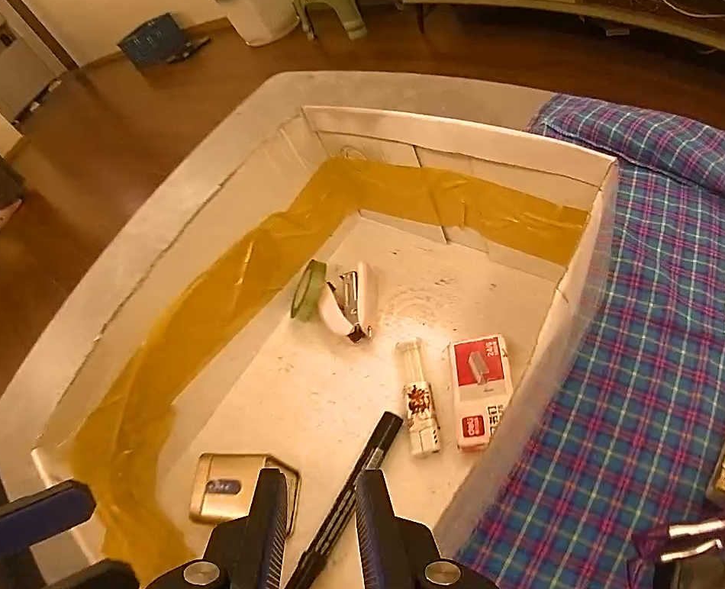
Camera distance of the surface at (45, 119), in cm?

356.6 centimeters

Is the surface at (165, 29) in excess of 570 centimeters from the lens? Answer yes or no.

No

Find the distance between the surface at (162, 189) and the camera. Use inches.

23.0 inches

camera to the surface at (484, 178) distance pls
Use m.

0.272 meters

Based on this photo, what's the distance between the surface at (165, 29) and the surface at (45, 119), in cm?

196.9 centimeters

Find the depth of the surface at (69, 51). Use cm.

378.5 centimeters

